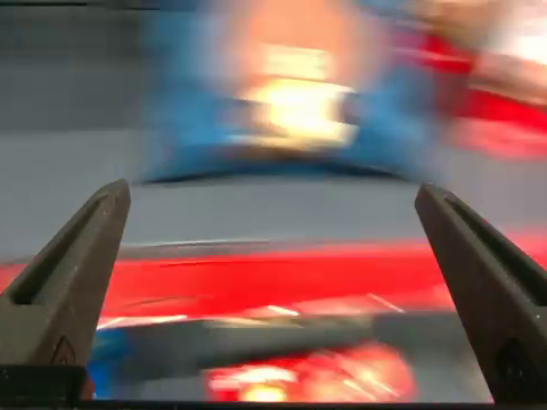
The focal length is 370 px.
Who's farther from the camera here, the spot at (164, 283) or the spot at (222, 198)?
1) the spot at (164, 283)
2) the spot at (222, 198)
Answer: 2
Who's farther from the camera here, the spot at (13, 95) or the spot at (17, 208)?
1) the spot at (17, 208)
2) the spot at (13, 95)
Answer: 2
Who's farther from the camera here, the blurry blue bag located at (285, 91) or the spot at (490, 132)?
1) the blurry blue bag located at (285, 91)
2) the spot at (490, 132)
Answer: 2
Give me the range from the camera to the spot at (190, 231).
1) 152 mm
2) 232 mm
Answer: 2
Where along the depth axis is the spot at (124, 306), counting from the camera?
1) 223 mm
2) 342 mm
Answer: 1
